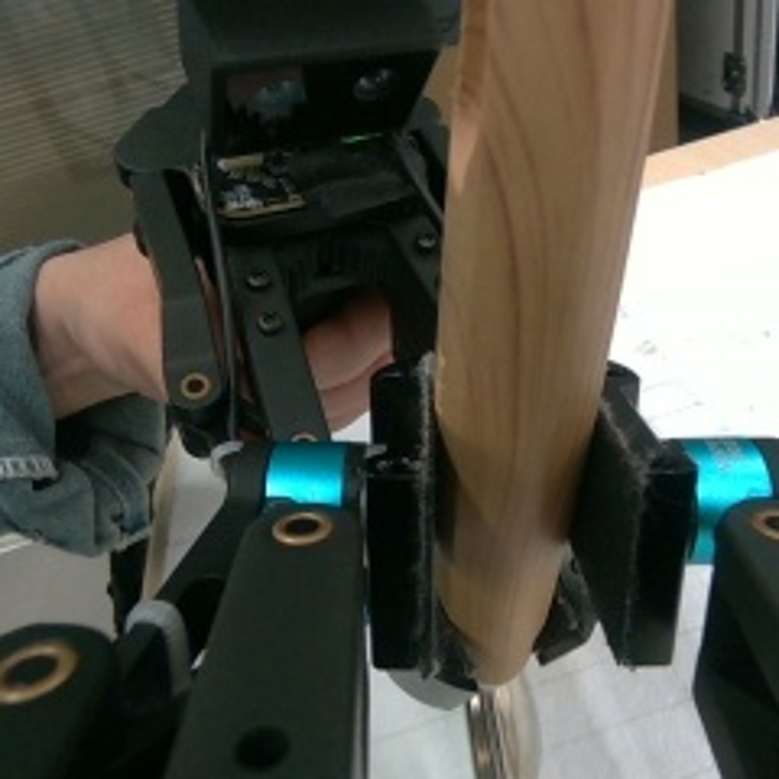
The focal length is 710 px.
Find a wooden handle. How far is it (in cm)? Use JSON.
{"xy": [556, 56], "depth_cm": 6.3}
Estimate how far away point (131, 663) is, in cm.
6.0
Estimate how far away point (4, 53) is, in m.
2.079
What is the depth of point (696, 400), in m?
0.307
